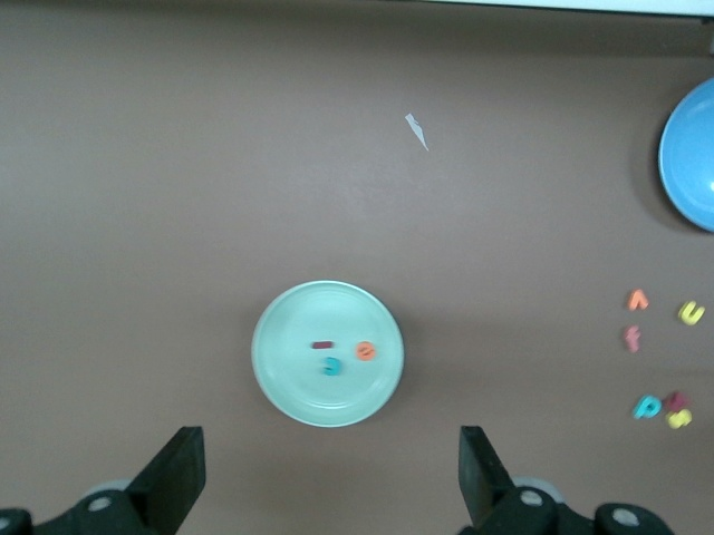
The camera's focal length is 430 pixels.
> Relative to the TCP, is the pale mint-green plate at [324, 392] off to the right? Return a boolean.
False
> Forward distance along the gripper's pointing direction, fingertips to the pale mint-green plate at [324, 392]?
Around 0.416 meters
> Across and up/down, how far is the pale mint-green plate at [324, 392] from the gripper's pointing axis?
Left by 0.040 meters, down by 0.140 meters
